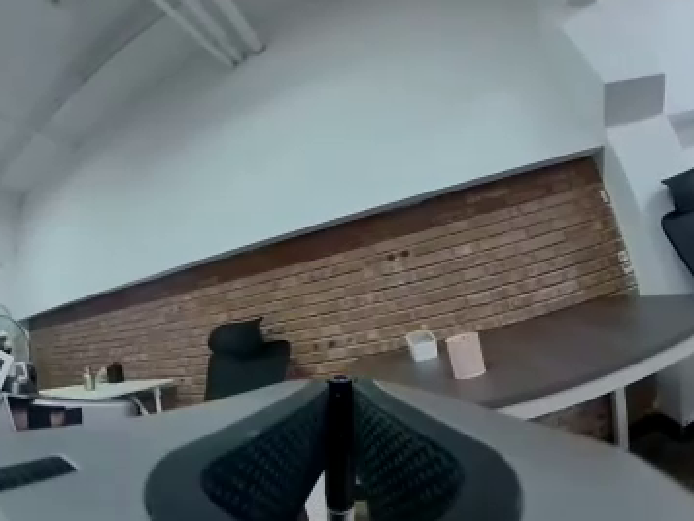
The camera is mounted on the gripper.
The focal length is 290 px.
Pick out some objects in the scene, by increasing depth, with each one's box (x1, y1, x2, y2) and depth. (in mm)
white cup: [445, 332, 486, 379], 691 mm
white table: [39, 377, 177, 414], 1301 mm
black office chair: [204, 317, 290, 400], 1389 mm

